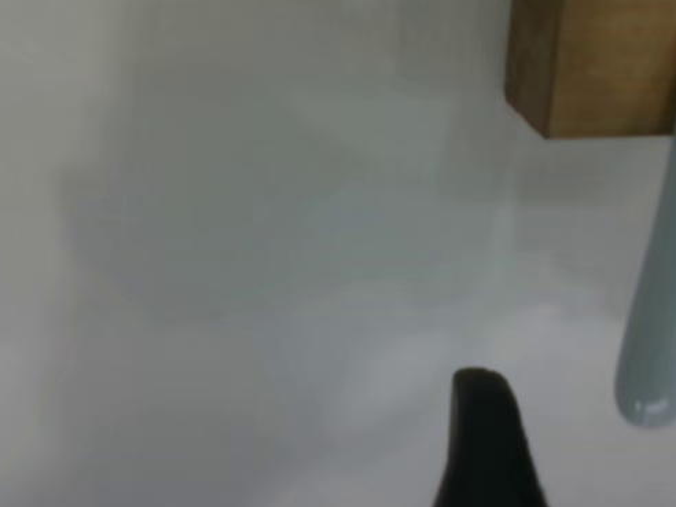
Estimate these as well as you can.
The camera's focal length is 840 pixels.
the surface at (197, 469) z-depth - 22 centimeters
range to the surface at (366, 434) - 22 centimeters
the surface at (74, 128) observed depth - 19 centimeters
